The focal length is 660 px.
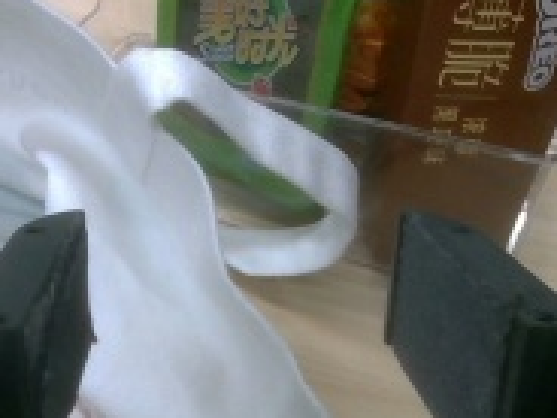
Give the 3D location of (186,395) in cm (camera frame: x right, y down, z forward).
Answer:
(-2.4, 4.8, 16.7)

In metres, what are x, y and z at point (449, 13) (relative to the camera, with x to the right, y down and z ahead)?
(0.052, -0.061, 0.216)

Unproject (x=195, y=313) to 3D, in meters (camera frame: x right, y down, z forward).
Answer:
(-0.023, 0.029, 0.180)

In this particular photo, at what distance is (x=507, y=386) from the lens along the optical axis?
0.075 metres

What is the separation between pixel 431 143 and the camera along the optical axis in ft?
0.807

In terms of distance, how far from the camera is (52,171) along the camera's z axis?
205mm

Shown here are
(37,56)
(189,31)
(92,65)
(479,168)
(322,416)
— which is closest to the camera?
(322,416)

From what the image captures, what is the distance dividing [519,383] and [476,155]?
0.591 ft

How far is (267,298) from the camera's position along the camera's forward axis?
0.930ft

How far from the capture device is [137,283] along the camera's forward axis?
0.188 metres

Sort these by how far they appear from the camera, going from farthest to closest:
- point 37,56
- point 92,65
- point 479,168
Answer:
1. point 479,168
2. point 37,56
3. point 92,65

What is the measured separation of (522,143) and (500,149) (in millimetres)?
12

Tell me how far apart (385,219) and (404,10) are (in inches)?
3.24

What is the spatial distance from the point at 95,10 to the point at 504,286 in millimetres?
373

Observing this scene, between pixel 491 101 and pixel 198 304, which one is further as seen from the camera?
pixel 491 101

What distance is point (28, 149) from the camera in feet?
0.916

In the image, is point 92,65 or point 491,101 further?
point 491,101

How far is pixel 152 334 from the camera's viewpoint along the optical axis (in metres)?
0.176

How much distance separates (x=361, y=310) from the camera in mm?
282

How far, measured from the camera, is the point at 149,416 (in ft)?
0.518

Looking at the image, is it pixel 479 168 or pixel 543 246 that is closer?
pixel 479 168
